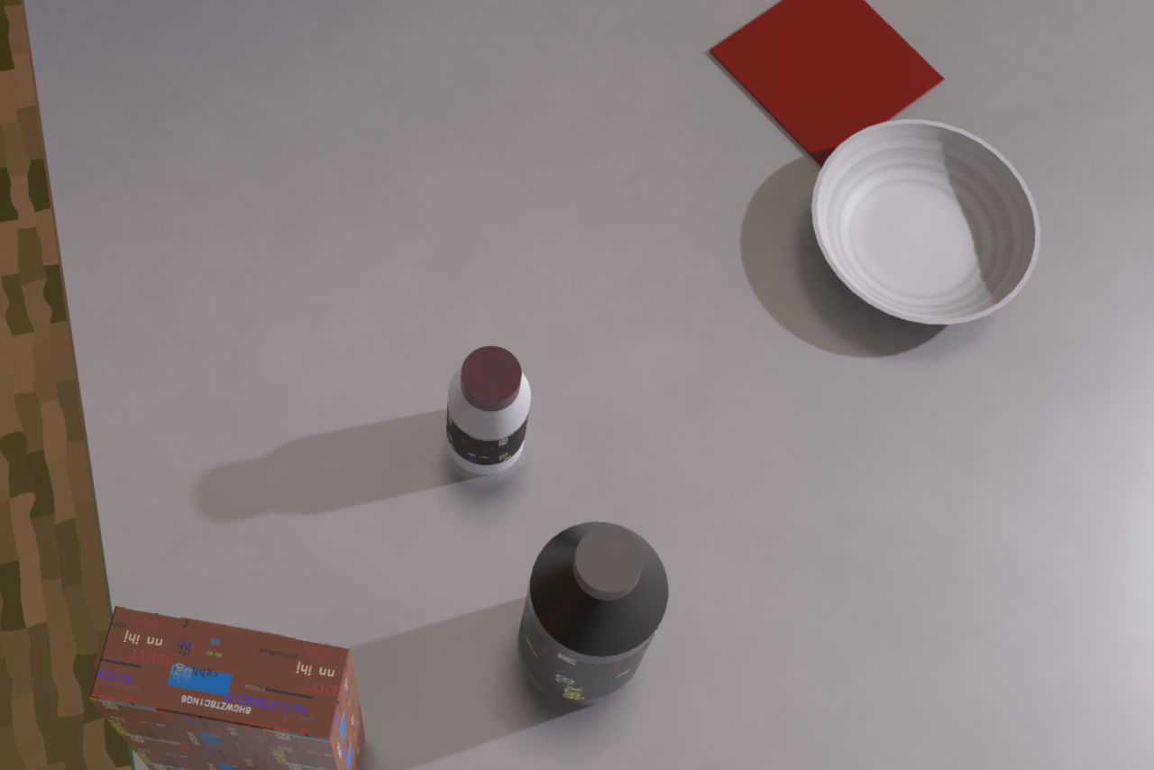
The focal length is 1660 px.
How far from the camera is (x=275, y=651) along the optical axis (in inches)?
25.80

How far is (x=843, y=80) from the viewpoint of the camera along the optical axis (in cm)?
100.6

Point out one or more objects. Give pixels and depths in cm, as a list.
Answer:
- tile (826, 69): 100.8 cm
- box (227, 696): 64.7 cm

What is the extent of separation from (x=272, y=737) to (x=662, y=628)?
0.27m

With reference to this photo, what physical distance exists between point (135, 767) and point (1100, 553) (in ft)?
1.70

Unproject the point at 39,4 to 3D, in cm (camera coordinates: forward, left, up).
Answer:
(98.1, 31.8, 22.5)

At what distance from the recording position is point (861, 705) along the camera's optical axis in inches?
33.81

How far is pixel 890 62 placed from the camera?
3.326ft

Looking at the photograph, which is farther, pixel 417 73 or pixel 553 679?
pixel 417 73

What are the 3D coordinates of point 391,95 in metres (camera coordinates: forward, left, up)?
(0.978, 0.109, 0.171)

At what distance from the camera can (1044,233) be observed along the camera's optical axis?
97.9 centimetres

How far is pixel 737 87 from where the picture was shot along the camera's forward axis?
1000mm

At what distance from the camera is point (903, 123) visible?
38.07 inches

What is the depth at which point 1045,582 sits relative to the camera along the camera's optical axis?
894mm

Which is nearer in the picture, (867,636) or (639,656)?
(639,656)

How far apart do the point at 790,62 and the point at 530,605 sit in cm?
41.3

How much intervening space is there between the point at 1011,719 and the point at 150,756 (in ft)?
1.42
